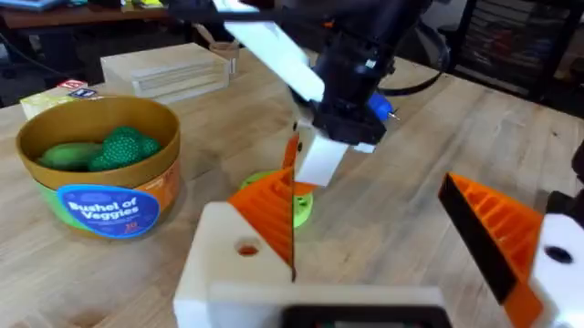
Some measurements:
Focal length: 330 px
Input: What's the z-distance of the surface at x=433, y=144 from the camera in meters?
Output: 0.576 m
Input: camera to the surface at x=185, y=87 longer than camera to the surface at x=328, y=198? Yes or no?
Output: Yes
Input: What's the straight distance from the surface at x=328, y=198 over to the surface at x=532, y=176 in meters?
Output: 0.359 m
